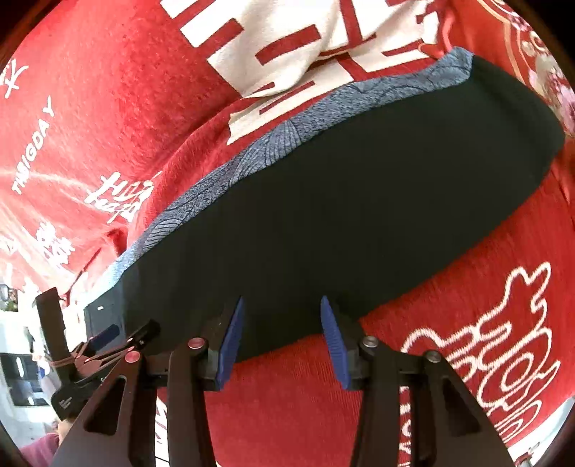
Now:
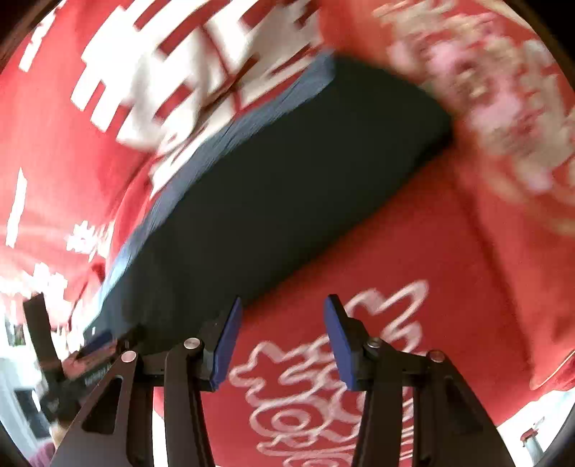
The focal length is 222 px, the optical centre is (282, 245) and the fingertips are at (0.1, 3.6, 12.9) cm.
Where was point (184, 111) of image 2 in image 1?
[295, 58]
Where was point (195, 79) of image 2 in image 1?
[322, 29]
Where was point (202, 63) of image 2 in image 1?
[334, 16]
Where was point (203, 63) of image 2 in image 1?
[335, 15]
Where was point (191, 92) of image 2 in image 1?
[313, 40]
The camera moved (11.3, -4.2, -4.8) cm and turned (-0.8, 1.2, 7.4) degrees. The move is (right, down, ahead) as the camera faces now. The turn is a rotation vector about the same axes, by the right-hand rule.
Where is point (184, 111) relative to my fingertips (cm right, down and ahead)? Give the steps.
Match in image 1: (295, 58)
Lens distortion: too large to triangulate
Estimated depth ≈ 23.1 cm
Right of the camera ≈ -12.9 cm
Down from the camera ≈ -17.5 cm
From the fingertips = (right, down, depth) - fingertips = (-12.9, -17.5, 23.1) - (0.1, 3.6, 12.9) = (-13.0, -21.1, 10.2) cm
Between the fingers? no
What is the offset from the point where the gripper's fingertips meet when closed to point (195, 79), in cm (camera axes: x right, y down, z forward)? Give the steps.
Match in image 1: (322, 29)
Lens distortion: too large to triangulate
Estimated depth ≈ 19.3 cm
Right of the camera ≈ -10.4 cm
Down from the camera ≈ -19.7 cm
From the fingertips = (right, down, depth) - fingertips = (-10.4, -19.7, 19.3) - (0.1, 3.6, 12.9) = (-10.5, -23.3, 6.4) cm
Between the fingers? no
